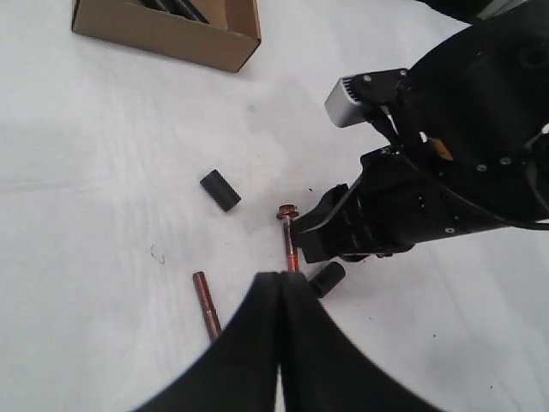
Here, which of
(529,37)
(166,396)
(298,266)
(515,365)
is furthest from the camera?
(515,365)

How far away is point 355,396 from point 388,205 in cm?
20.4

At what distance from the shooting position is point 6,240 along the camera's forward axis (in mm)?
271

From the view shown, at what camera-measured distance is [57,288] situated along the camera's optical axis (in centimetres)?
27.5

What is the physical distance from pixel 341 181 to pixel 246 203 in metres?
0.12

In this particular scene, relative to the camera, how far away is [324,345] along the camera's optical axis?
0.08 metres

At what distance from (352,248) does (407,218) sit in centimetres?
4.3

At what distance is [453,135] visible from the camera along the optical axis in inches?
8.23

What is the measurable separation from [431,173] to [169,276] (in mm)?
198

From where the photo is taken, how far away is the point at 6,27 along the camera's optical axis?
0.32m

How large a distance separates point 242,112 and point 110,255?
7.35 inches

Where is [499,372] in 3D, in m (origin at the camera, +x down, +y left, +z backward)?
(0.199, -0.242, -0.462)

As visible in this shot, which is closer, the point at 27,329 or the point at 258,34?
the point at 27,329

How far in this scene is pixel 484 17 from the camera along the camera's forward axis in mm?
883

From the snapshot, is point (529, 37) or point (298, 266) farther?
point (298, 266)

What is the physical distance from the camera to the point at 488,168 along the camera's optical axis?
0.686 ft

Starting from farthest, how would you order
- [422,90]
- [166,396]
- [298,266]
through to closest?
[298,266], [422,90], [166,396]

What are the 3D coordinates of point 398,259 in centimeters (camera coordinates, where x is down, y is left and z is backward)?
(7.6, -13.0, -44.8)

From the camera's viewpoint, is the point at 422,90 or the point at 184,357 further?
the point at 184,357

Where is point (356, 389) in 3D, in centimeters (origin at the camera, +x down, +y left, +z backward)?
(3.1, -1.2, -6.5)

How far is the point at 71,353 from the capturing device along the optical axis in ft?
0.87

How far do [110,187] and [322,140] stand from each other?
0.23 m

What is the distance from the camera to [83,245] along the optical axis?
293 millimetres
